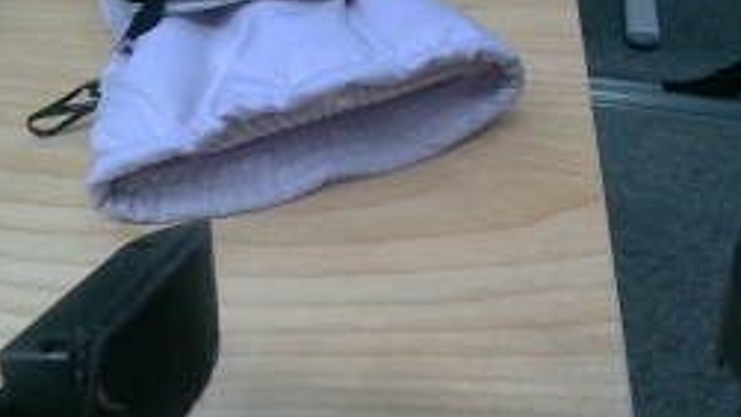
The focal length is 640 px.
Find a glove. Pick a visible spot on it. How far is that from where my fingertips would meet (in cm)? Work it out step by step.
Where the fingertips would meet: at (454, 267), depth ~ 11.2 cm
Glove: at (296, 75), depth ~ 15.9 cm
Ahead = object depth - fingertip depth = 15.9 - 11.2 = 4.7 cm
Right of the fingertips ~ -3.5 cm
Down from the fingertips ~ -4.5 cm
Straight-line distance = sqrt(ahead**2 + right**2 + down**2) = sqrt(4.7**2 + (-3.5)**2 + (-4.5)**2) = 7.4 cm
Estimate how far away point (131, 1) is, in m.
0.191
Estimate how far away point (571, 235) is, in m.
0.167
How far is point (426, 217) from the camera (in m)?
0.170
